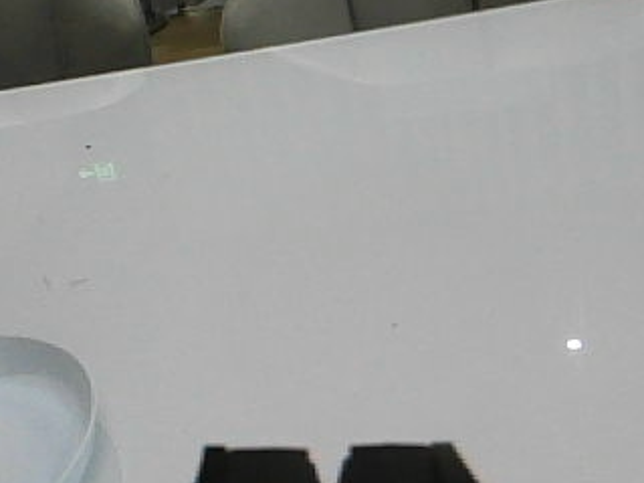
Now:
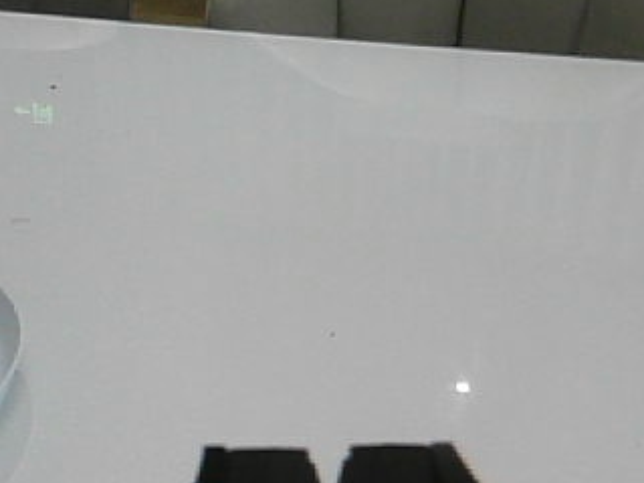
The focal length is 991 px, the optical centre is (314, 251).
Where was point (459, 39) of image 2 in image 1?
[475, 2]
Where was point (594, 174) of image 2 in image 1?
[632, 105]
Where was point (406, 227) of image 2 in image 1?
[450, 202]
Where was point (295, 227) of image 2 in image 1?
[341, 227]
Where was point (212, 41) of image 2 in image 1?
[231, 65]
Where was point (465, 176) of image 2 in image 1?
[501, 138]
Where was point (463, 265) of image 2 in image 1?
[513, 227]
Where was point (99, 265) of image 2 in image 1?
[159, 308]
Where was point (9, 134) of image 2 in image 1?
[54, 201]
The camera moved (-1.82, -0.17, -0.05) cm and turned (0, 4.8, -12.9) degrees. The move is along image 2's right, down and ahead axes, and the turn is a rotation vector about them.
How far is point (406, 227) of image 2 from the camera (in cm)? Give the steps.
In image 1: (450, 202)
Lens distortion: small
With the camera's turn undone = (450, 202) rotated by (0, -4.8, 12.9) degrees = (374, 224)
Parallax in x = 374 - 406 = -32 px
Pixels from centre = 374 - 314 = 60 px
Depth = (focal length * move right - pixels from centre * move ahead) / parallax = (991 * (-1.82) - 60 * (-0.05)) / (-32) = (-1803.62 - (-3)) / (-32) = -1800.62 / (-32) = 56.3 cm
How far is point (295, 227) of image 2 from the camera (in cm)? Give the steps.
In image 1: (341, 227)
Lens distortion: small
With the camera's turn undone = (341, 227) rotated by (0, -4.8, 12.9) degrees = (263, 224)
Parallax in x = 263 - 295 = -32 px
Pixels from centre = 263 - 314 = -51 px
Depth = (focal length * move right - pixels from centre * move ahead) / parallax = (991 * (-1.82) - (-51) * (-0.05)) / (-32) = (-1803.62 - 2.55) / (-32) = -1806.17 / (-32) = 56.4 cm
